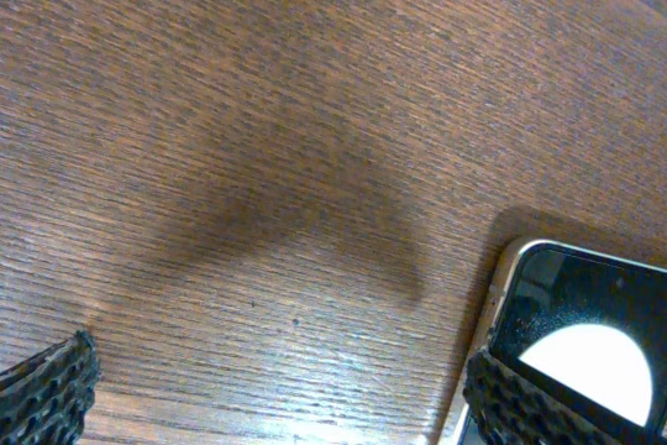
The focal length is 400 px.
The left/right gap between the gripper fingers and the phone at pixel column 581, row 326 measures 9 cm right.
The phone at pixel column 581, row 326 has a depth from the camera of 12 cm.
